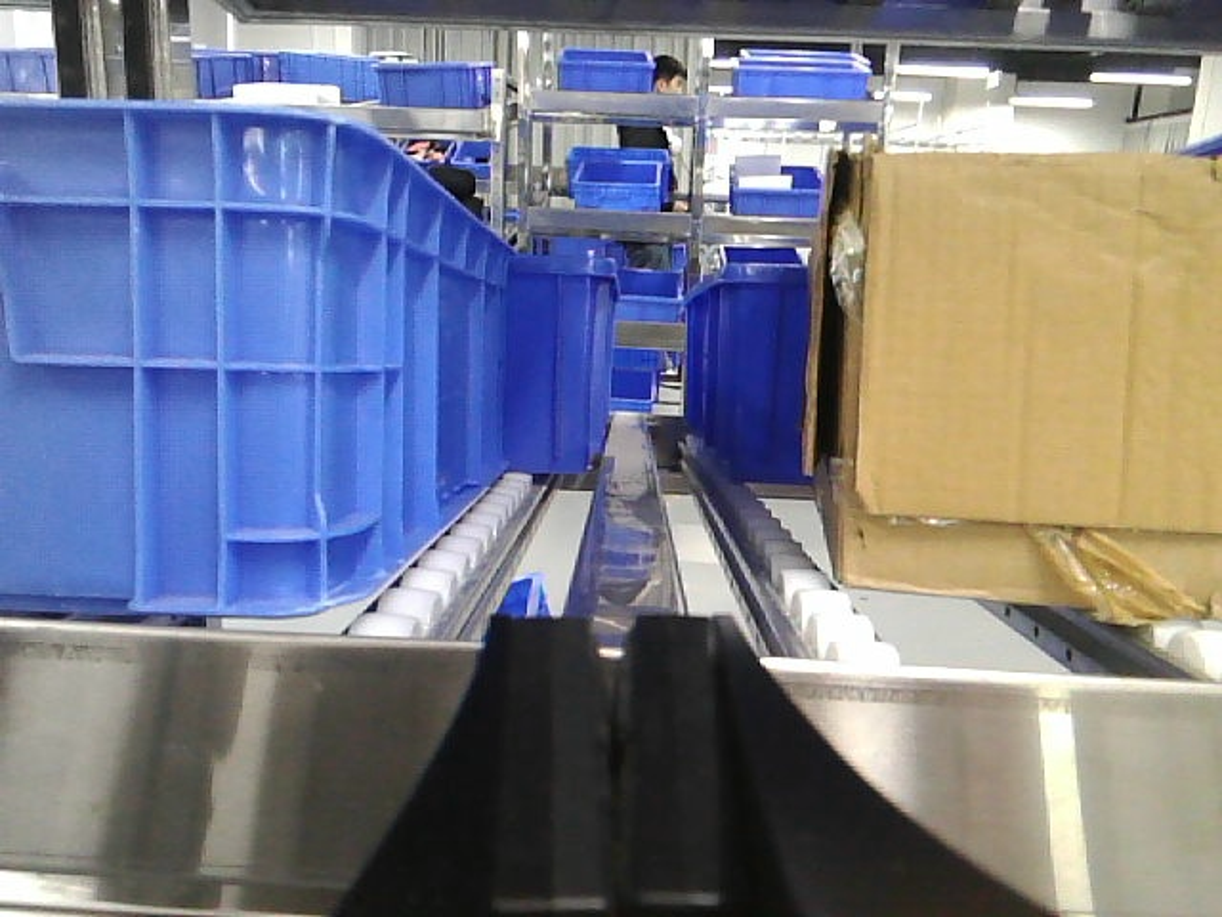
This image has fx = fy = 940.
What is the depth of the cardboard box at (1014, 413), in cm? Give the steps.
True size ≈ 19.1 cm
Opposite edges: (1014, 157), (1014, 600)
Size in the image = 600 - 157 = 443 px
Depth = focal length × true size / size in the image = 940 × 19.1 / 443 = 40.5 cm
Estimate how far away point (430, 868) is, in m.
0.07
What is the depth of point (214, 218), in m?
0.30
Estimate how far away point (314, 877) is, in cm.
23.9
